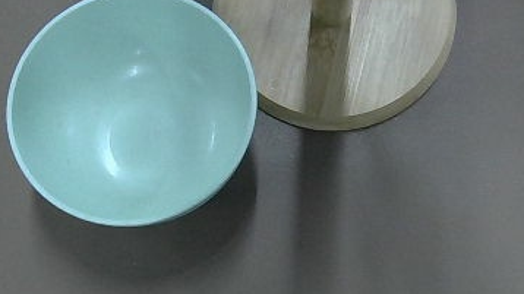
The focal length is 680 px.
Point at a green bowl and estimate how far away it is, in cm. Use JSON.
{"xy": [133, 89], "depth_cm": 41.1}
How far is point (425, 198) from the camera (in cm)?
40.4
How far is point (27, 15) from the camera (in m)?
0.439
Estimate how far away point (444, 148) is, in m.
0.410
